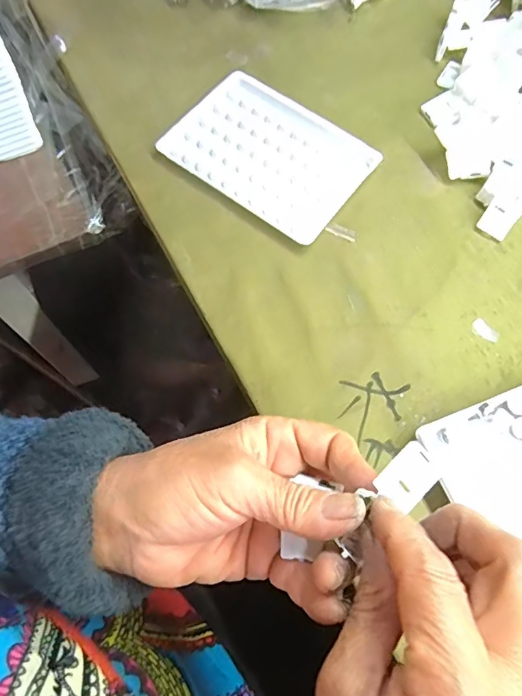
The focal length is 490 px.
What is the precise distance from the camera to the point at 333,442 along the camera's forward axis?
0.771 ft

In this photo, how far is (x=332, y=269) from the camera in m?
0.314

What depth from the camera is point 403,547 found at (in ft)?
0.561

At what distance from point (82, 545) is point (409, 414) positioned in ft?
0.612

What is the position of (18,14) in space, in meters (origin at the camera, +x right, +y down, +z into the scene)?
(-0.201, -0.277, 0.406)

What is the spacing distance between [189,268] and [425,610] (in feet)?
0.755

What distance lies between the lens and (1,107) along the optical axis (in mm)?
367

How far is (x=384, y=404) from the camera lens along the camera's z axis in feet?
0.947

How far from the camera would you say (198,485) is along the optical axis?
0.202 meters

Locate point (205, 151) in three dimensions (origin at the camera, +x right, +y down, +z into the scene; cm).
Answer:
(-3.9, -13.7, 34.2)

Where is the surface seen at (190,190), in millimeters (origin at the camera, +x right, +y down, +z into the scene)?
(-48, -107, 333)

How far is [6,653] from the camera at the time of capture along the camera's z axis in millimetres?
199

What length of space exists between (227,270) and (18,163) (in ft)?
0.698

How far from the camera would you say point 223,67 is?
378 millimetres

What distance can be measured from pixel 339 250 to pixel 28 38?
1.050 feet

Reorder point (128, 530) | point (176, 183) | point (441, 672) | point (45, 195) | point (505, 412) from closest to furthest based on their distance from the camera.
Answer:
point (441, 672) < point (128, 530) < point (505, 412) < point (176, 183) < point (45, 195)

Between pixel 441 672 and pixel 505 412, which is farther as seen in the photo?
pixel 505 412

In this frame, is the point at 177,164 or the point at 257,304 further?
the point at 177,164

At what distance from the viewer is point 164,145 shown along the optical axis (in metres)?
0.337

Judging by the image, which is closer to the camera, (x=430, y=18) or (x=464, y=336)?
(x=464, y=336)

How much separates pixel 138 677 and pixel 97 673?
0.065 m

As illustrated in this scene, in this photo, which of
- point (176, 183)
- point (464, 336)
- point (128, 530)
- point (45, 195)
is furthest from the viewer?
point (45, 195)

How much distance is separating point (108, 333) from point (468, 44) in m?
0.818
